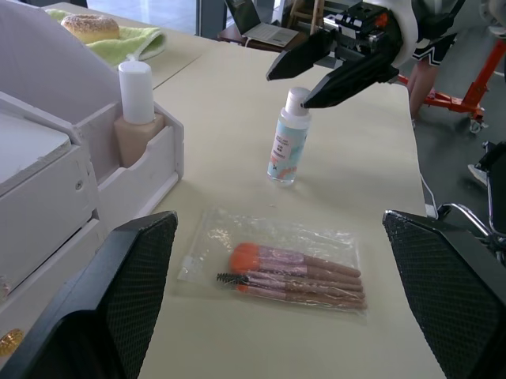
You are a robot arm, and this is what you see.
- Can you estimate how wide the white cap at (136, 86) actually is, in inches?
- Roughly 0.9 inches.
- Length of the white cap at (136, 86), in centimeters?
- Roughly 4.8 centimeters.
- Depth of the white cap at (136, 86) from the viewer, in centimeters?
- Roughly 24.0 centimeters.
